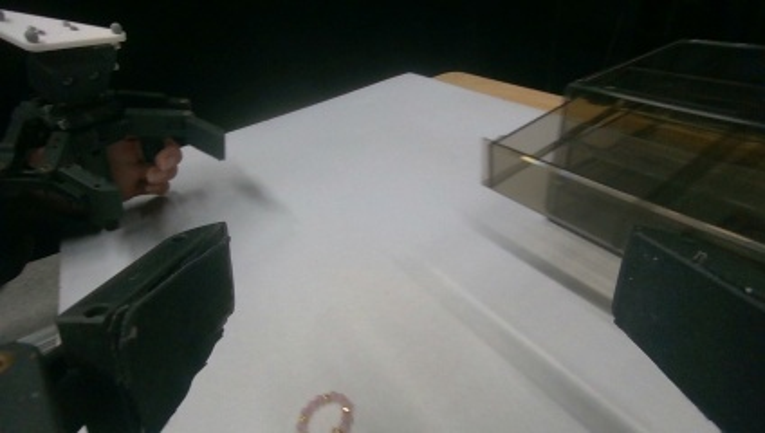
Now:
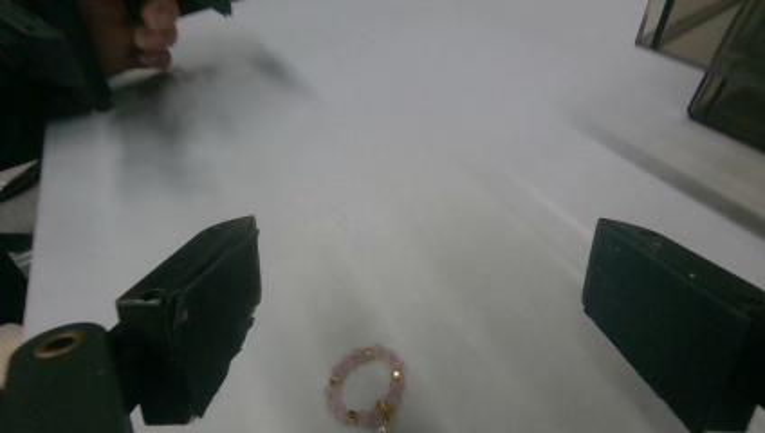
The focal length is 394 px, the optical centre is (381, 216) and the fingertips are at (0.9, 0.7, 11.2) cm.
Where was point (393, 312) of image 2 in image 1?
[344, 368]
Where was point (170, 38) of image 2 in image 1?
[172, 174]
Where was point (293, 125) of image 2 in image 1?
[269, 235]
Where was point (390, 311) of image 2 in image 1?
[342, 368]
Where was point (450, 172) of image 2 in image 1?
[385, 266]
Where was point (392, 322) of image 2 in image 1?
[343, 376]
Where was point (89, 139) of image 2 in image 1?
[100, 254]
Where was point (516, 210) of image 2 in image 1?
[433, 292]
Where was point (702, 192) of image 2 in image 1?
[553, 270]
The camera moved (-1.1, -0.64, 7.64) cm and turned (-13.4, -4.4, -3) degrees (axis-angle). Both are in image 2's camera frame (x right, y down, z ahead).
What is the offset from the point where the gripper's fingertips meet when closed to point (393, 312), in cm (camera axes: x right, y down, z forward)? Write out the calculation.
Match in image 1: (344, 368)
Lens distortion: small
Without the rotation = (344, 368) rotated by (13.4, 4.4, 3) degrees = (371, 268)
Parallax in y = 268 - 312 = -44 px
Pixels from centre = 268 - 216 = 52 px
Depth = (focal length × move down - pixels from centre × move ahead) / parallax = (394 × (-0.64) - 52 × 7.64) / (-44) = (-252.16 - 397.28) / (-44) = -649.44 / (-44) = 14.8 cm
Right of the camera = (x - centre x) × depth / focal length = (393 - 381) × 14.8 / 394 = 0.5 cm
Down from the camera = (y - centre y) × depth / focal length = (312 - 216) × 14.8 / 394 = 3.6 cm
From the fingertips = (right, down, depth) - fingertips = (0.5, 3.6, 14.8) - (0.9, 0.7, 11.2) = (-0.4, 2.9, 3.6) cm
Between the fingers? no
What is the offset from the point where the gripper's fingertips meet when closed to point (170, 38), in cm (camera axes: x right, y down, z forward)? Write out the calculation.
Match in image 1: (172, 174)
Lens distortion: small
Without the rotation = (172, 174) rotated by (13.4, 4.4, 3) degrees = (204, 69)
Parallax in x = 204 - 170 = 34 px
Pixels from centre = 204 - 381 = -177 px
Depth = (focal length × move right - pixels from centre × move ahead) / parallax = (394 × (-1.1) - (-177) × 7.64) / 34 = (-433.4 - (-1352.28)) / 34 = 918.88 / 34 = 27.0 cm
Right of the camera ≈ -14.6 cm
Down from the camera ≈ -12.3 cm
From the fingertips = (right, down, depth) - fingertips = (-14.6, -12.3, 27.0) - (0.9, 0.7, 11.2) = (-15.5, -13.0, 15.8) cm
Between the fingers? no
